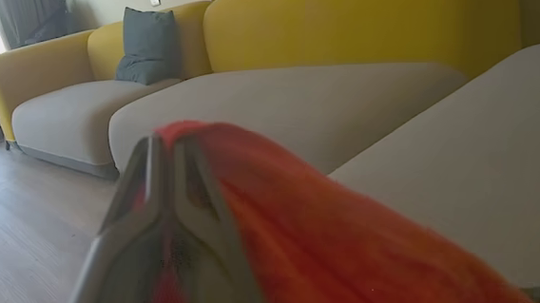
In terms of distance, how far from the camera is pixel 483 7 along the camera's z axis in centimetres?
128.7

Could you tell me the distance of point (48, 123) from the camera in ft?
6.643

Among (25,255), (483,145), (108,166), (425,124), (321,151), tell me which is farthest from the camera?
(108,166)

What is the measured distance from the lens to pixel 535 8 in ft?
4.528

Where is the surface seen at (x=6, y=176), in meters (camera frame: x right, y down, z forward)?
(-1.358, 0.142, 2.257)

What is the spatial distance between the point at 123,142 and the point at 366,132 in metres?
0.938

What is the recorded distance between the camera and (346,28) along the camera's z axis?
1.479 m

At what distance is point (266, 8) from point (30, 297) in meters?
1.196

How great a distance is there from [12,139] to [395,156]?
2.410m

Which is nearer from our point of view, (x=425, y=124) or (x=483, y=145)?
(x=483, y=145)

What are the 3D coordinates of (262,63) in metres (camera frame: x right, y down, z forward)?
(-0.027, -0.329, 1.743)

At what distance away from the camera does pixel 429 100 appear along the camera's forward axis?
1.127 metres

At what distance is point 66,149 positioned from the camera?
1.966 metres

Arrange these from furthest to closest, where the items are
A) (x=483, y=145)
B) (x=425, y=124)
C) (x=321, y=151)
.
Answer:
(x=321, y=151), (x=425, y=124), (x=483, y=145)

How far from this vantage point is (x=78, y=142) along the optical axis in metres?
1.857

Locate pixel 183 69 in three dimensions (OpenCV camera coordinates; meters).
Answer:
(-0.364, -0.347, 1.951)

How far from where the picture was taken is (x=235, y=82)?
4.742 ft

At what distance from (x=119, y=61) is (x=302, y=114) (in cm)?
160.1

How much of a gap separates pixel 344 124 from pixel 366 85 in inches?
7.15

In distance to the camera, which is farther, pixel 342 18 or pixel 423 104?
pixel 342 18

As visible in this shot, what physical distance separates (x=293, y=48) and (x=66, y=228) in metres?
1.014

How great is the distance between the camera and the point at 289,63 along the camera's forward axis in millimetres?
1667
